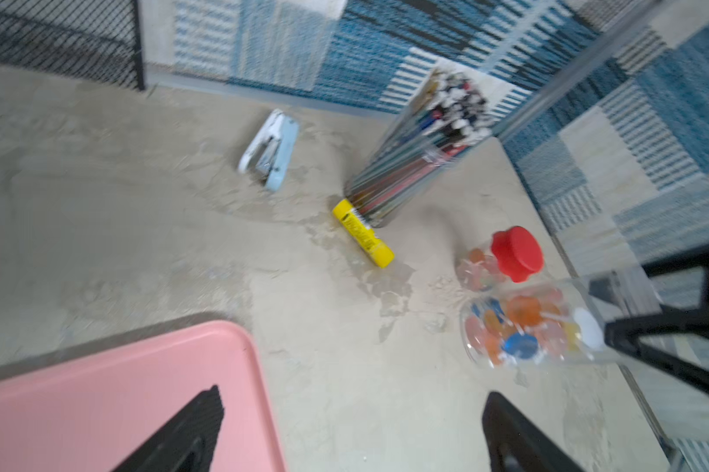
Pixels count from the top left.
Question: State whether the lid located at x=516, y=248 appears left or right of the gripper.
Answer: right

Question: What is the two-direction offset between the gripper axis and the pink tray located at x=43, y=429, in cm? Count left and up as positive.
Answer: [19.8, -9.7]

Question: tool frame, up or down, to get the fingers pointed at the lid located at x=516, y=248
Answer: down

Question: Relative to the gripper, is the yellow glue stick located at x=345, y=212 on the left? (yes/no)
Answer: yes

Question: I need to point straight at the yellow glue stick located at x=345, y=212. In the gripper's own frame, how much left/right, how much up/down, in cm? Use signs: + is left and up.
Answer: [1.0, -4.8]

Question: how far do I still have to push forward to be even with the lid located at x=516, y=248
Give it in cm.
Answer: 27.3

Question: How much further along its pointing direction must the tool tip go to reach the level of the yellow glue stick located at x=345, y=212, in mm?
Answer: 282

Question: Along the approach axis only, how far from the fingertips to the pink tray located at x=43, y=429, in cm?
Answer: 5.4

